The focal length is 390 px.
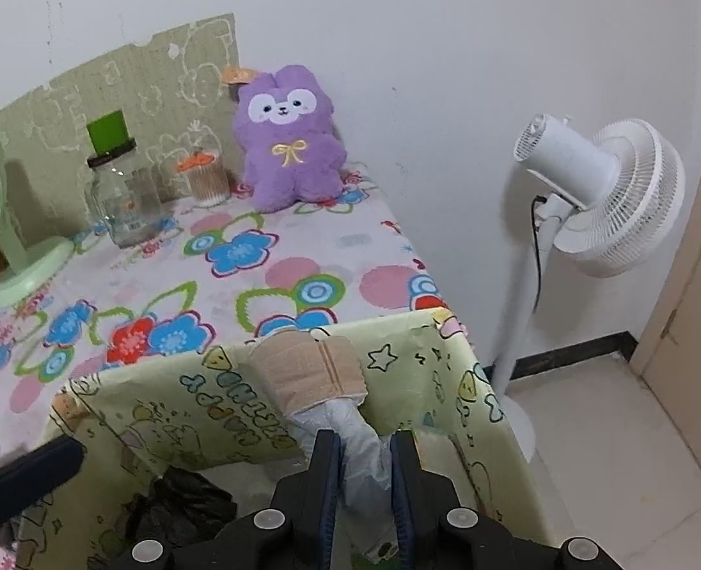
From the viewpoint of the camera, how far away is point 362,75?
1.837 feet

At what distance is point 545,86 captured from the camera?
1.954 feet

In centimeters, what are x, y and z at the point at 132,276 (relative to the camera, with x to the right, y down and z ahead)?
(-26.4, -1.9, 42.8)

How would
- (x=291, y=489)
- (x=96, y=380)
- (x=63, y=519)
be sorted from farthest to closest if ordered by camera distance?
1. (x=96, y=380)
2. (x=63, y=519)
3. (x=291, y=489)

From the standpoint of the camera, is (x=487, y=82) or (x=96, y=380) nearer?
(x=96, y=380)

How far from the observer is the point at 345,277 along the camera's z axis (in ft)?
1.207

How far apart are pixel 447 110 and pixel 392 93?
100 mm

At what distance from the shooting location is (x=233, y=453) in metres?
0.192

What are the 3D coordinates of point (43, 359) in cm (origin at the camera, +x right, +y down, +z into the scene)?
(-33.3, 6.5, 32.6)

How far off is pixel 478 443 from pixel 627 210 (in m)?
0.506

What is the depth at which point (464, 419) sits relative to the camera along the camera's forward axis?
0.140 metres

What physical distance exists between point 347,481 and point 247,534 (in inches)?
2.00

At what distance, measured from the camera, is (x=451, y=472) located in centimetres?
13.2

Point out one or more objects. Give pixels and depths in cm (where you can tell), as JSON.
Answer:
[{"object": "crumpled black bag", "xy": [186, 506], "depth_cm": 14.3}, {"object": "purple plush toy", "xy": [289, 141], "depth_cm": 47.8}, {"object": "white pedestal fan", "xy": [602, 199], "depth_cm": 51.1}, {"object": "beige band", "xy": [315, 380]}]

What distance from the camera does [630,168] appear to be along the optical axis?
1.531ft

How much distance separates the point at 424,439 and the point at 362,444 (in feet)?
0.111

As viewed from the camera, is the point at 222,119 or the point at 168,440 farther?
the point at 222,119

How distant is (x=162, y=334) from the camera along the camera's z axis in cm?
33.3
